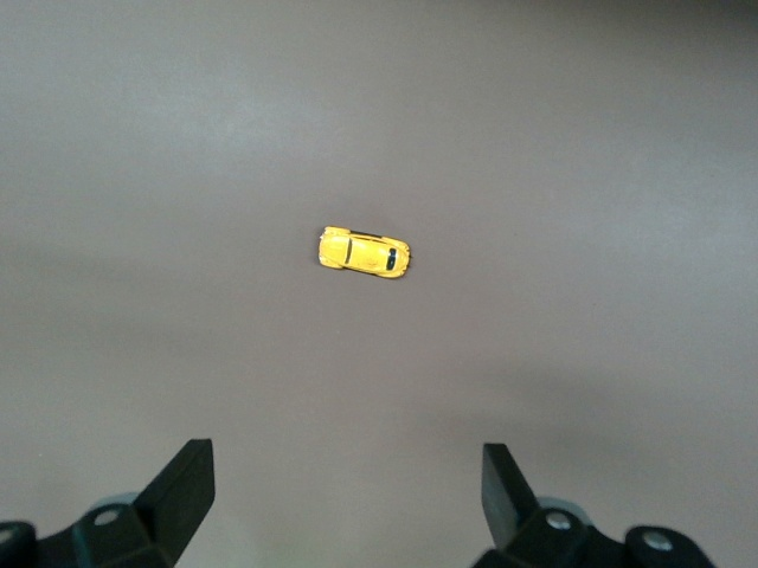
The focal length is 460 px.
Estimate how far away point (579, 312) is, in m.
0.558
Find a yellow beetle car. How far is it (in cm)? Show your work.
Position in the image: (377, 255)
Endpoints: (320, 244), (409, 261)
Apparent size = sqrt((409 - 320)^2 + (261 - 244)^2) = 91 px
Real size ≈ 10.5 cm
Depth = focal length * real size / apparent size = 460 * 10.5 / 91 = 53.1 cm
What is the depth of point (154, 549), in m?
0.089
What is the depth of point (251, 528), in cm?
61.8
